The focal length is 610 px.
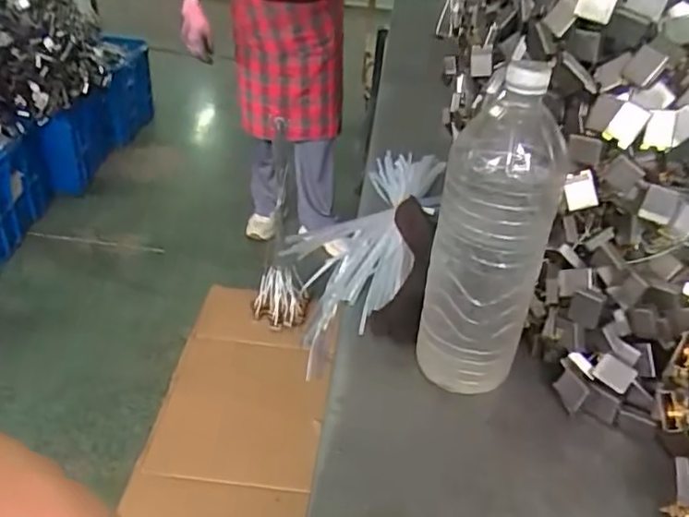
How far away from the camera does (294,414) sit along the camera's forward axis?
151.1 centimetres

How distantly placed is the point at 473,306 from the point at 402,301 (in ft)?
0.42

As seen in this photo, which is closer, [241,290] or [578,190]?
[578,190]

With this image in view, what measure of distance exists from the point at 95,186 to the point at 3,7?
24.88 inches

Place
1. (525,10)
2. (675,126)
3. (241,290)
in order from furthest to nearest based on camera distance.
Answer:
(241,290), (525,10), (675,126)

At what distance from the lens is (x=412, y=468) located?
0.54 meters

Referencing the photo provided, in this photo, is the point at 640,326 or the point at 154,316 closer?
the point at 640,326

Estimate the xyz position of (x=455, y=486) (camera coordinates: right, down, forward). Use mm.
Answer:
(97, 198, 530)

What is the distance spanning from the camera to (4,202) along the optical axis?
1.90m

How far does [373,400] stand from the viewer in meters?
0.60

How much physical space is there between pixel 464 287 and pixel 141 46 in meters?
2.36

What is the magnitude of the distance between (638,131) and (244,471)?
1148mm

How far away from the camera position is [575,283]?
0.56m

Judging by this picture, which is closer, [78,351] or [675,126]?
[675,126]

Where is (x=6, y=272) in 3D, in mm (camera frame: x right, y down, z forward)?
(-1016, 43, 1837)

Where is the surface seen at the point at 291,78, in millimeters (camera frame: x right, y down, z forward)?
(-155, -526, 1777)

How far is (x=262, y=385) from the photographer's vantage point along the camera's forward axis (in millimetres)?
1601

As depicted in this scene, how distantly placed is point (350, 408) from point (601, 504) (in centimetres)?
23.6

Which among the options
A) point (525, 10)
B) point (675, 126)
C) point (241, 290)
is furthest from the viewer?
point (241, 290)

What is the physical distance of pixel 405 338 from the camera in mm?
660

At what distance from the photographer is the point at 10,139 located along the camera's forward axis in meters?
1.88

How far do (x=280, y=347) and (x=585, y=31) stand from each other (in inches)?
49.91

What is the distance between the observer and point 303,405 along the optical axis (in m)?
1.52
